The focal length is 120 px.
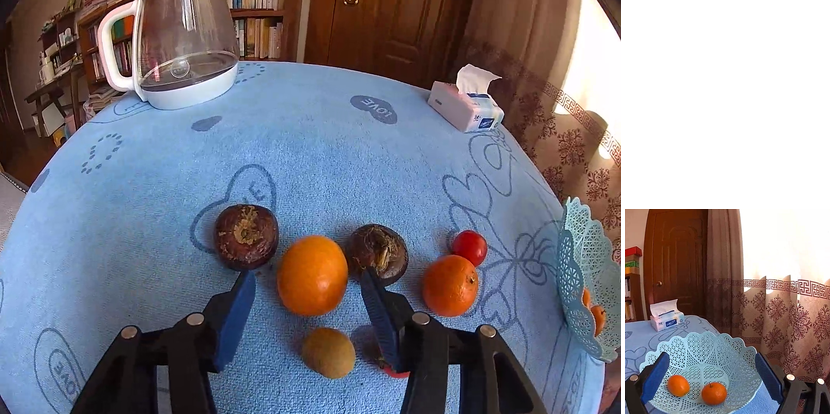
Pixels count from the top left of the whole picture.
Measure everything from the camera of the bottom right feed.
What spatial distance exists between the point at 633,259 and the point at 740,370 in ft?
4.781

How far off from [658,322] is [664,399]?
0.319m

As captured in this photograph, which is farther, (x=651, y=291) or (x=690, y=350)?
(x=651, y=291)

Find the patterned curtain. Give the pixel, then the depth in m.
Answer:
(799, 320), 0.351 m

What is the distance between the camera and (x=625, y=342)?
28.4 centimetres

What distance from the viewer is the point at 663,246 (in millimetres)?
1141

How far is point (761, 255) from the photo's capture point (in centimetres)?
67.3

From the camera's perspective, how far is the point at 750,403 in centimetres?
15.0

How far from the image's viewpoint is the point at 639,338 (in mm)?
324

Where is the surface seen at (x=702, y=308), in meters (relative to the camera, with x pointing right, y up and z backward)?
(-0.317, 0.039, -1.455)

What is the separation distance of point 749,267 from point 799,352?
0.586 meters

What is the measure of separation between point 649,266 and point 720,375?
146.9 cm

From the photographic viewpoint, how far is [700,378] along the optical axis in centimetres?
20.1

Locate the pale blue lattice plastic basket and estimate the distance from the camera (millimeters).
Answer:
(731, 349), 258 millimeters

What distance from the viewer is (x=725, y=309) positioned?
1.091 meters

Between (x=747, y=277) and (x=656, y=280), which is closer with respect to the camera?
(x=747, y=277)

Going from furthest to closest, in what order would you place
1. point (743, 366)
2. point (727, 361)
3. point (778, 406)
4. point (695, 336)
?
1. point (695, 336)
2. point (727, 361)
3. point (743, 366)
4. point (778, 406)

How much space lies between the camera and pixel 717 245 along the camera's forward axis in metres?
0.981

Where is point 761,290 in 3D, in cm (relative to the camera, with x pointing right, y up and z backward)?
(22.9, 13.9, -75.2)
